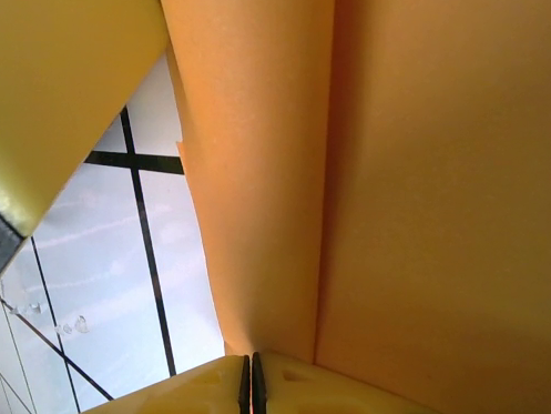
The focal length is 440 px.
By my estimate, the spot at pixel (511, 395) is 6 cm from the camera.
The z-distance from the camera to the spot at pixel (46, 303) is 20 cm.
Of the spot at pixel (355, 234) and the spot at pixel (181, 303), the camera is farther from the spot at pixel (181, 303).
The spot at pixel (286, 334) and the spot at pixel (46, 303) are 16 cm apart.
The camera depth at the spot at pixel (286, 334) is 8 cm.
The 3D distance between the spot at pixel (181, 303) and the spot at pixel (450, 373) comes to 7 cm.
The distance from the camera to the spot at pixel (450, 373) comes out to 6 cm.
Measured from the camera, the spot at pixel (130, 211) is 12 cm away.
